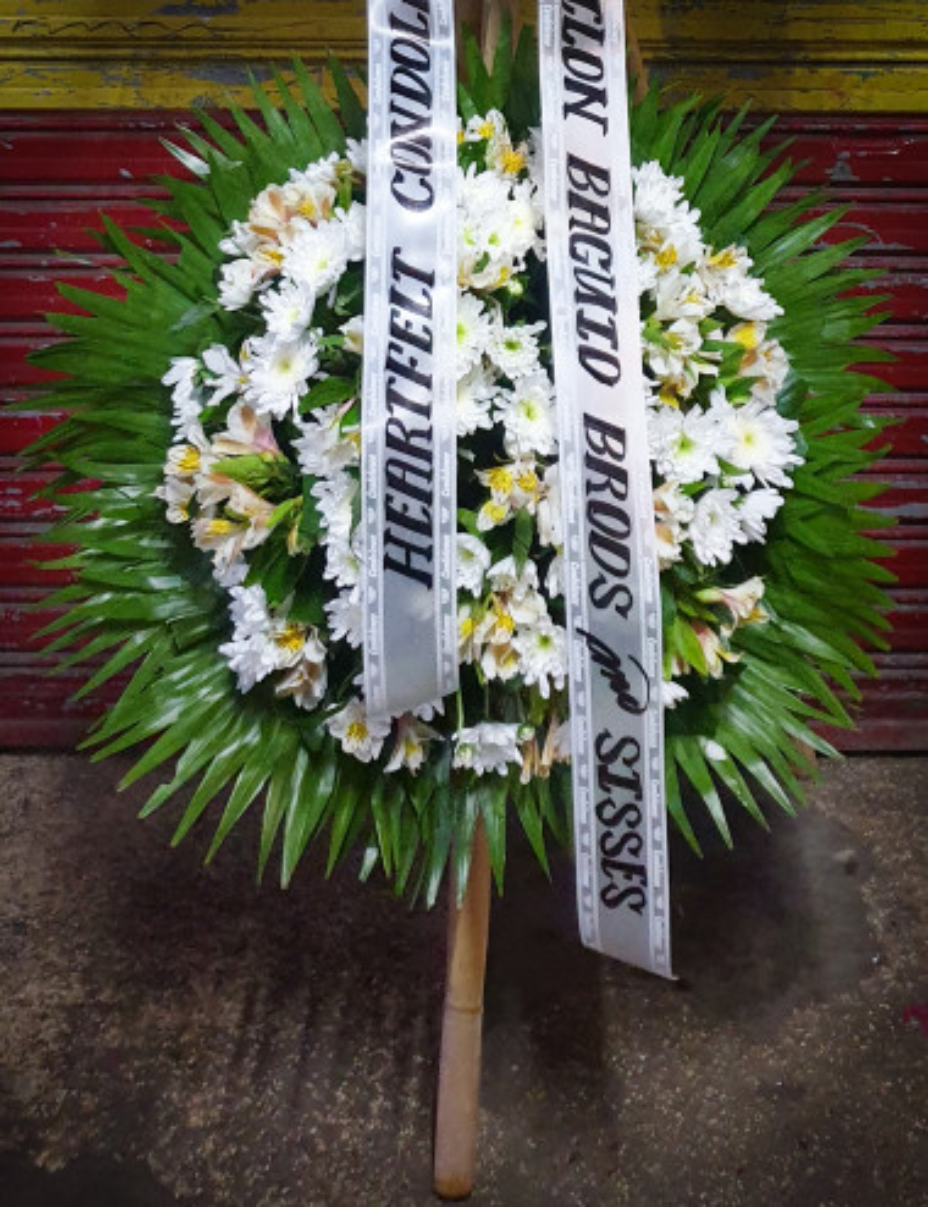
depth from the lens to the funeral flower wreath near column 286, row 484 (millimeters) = 1521
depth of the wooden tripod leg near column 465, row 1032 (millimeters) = 1725
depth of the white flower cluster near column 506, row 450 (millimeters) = 1492
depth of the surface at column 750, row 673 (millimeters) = 1625
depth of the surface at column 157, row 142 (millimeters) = 2279
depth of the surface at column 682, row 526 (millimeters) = 1534
